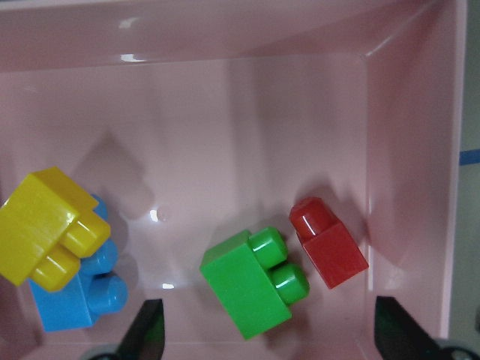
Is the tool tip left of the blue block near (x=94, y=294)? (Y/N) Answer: N
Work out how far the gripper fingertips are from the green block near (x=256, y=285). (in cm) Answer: 7.5 cm
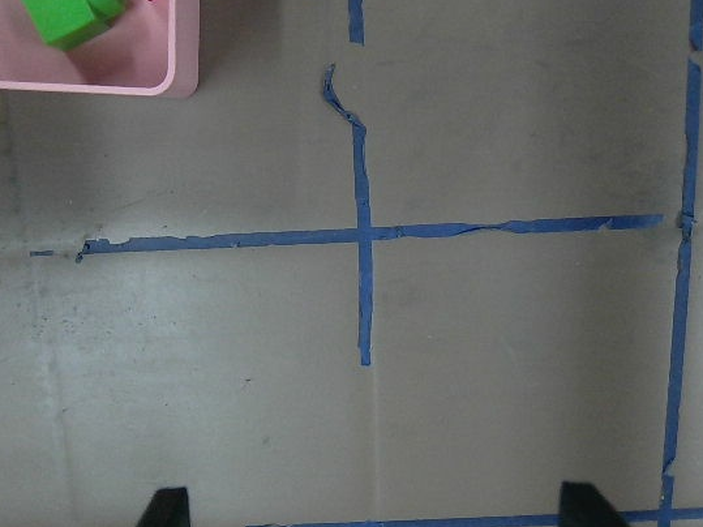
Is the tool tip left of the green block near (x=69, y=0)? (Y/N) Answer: N
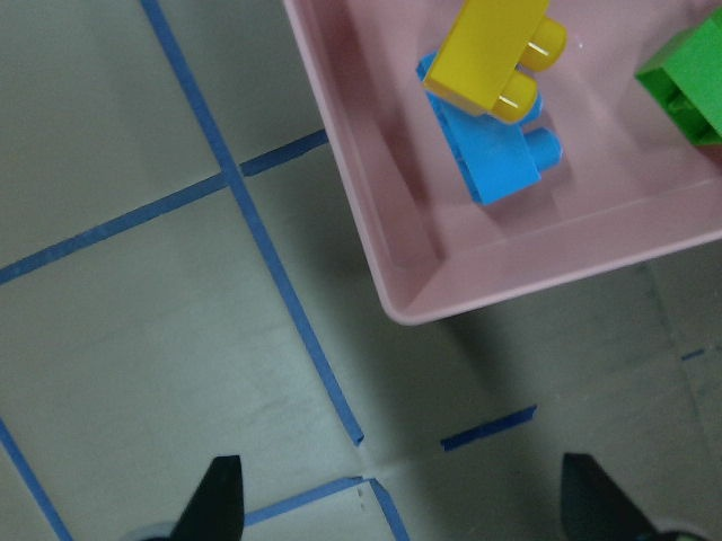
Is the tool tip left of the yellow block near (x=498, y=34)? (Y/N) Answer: Y
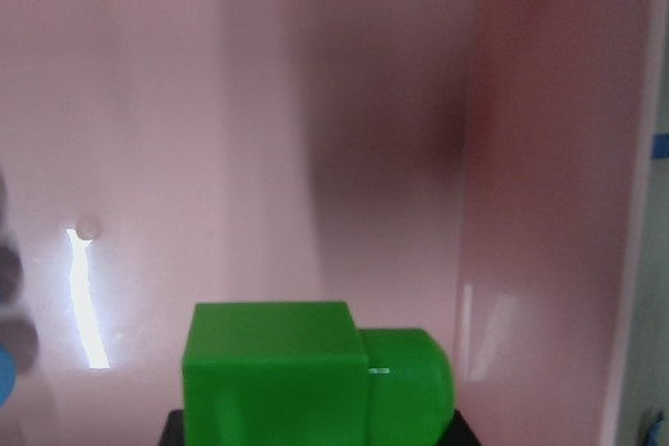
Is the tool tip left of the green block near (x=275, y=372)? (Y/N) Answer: N
